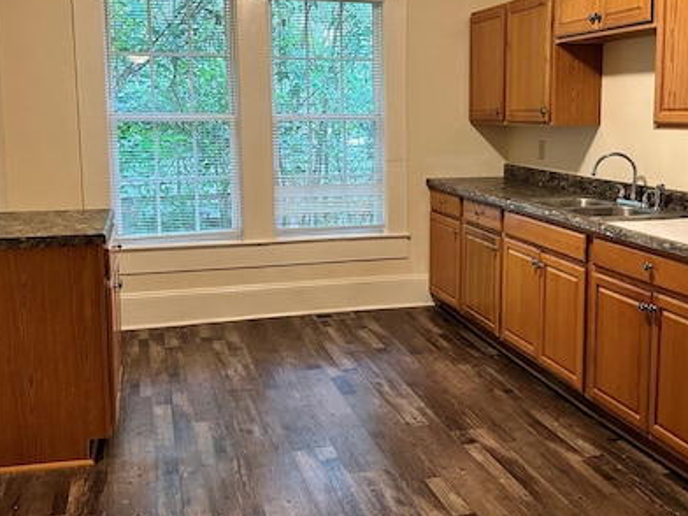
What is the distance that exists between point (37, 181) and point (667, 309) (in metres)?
3.50

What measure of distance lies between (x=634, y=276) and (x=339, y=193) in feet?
8.21

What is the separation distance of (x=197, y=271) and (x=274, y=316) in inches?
22.9

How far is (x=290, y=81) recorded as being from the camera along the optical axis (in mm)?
4794

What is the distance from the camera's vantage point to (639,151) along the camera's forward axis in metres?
3.70

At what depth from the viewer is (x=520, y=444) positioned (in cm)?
308

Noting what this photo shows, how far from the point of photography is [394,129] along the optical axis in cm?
495

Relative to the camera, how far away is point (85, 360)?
9.57 ft

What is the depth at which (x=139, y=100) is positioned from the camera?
15.1 feet

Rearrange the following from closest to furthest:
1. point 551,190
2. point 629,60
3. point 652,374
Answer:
point 652,374 < point 629,60 < point 551,190

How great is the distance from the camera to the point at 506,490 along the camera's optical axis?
272cm

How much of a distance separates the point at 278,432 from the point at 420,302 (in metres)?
2.15

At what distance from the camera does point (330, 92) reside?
16.0 feet

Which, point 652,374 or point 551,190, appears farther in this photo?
point 551,190

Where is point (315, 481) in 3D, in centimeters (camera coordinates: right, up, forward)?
(-10, -82, 282)

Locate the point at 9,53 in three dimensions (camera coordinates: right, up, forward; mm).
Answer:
(-1898, 1167, 4251)

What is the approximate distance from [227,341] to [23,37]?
2102 mm

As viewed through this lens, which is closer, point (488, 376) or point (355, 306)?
point (488, 376)

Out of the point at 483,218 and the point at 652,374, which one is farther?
the point at 483,218

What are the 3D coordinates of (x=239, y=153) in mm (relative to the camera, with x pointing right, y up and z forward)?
(-665, 671, 4748)

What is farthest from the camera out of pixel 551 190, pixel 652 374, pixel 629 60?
pixel 551 190

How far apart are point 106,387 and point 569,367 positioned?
6.51 ft

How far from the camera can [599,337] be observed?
3.14 m
